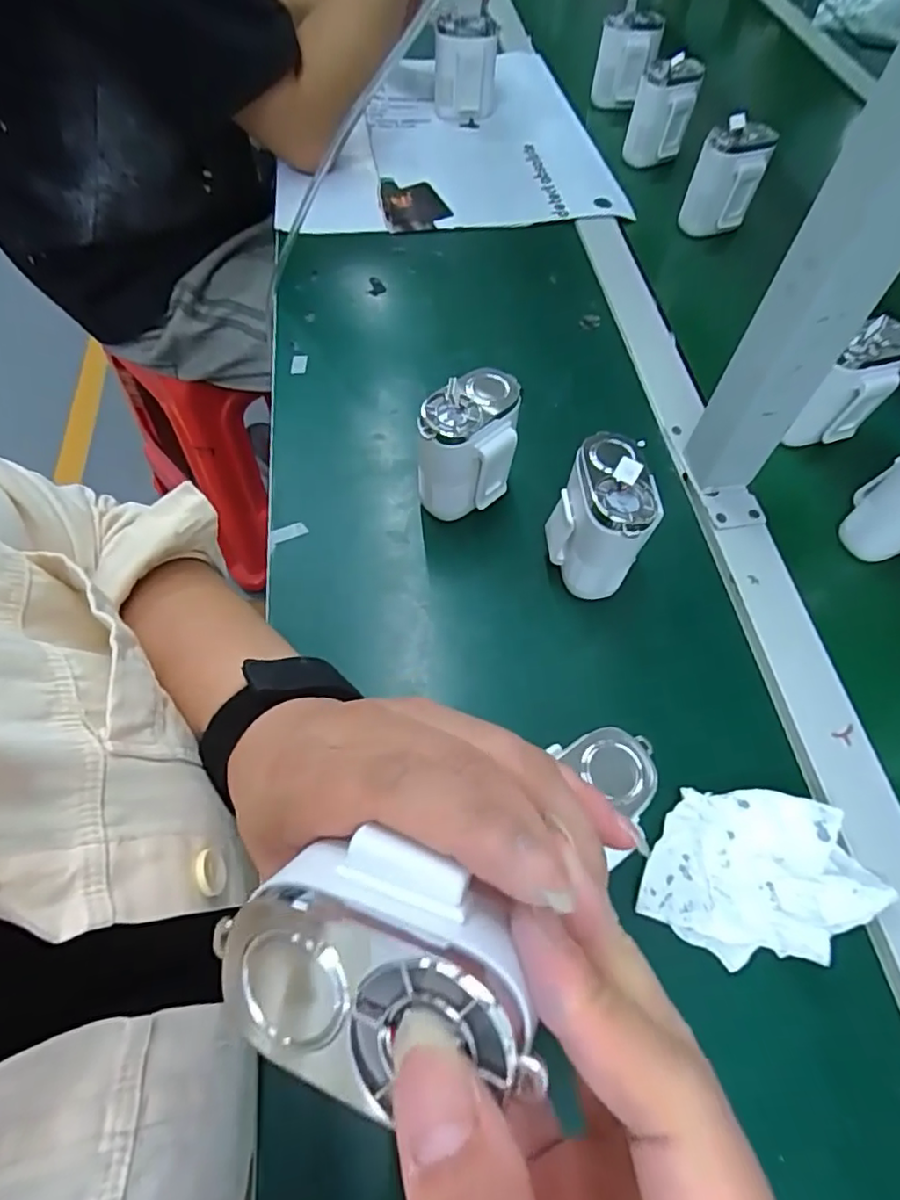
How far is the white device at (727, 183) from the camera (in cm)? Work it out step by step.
Opposite edges: (746, 114), (690, 237)
Physical size ≈ 13.0 cm
Size in the image = sqrt((746 - 690)^2 + (237 - 114)^2) = 135 px
Focal length ≈ 600 px
Depth = focal length * physical size / size in the image = 600 * 13.0 / 135 = 57.8 cm
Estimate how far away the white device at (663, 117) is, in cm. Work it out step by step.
Opposite edges: (681, 50), (643, 169)
Physical size ≈ 13.0 cm
Size in the image = sqrt((681 - 643)^2 + (169 - 50)^2) = 125 px
Depth = focal length * physical size / size in the image = 600 * 13.0 / 125 = 62.4 cm
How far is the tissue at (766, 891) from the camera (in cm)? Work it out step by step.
Opposite edges: (637, 894), (897, 893)
Physical size ≈ 12.9 cm
Size in the image = sqrt((897 - 637)^2 + (894 - 893)^2) = 260 px
Depth = focal length * physical size / size in the image = 600 * 12.9 / 260 = 29.8 cm
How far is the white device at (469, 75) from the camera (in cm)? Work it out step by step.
Opposite edges: (466, 14), (464, 125)
Physical size ≈ 12.4 cm
Size in the image = sqrt((466 - 464)^2 + (125 - 14)^2) = 111 px
Depth = focal length * physical size / size in the image = 600 * 12.4 / 111 = 67.0 cm
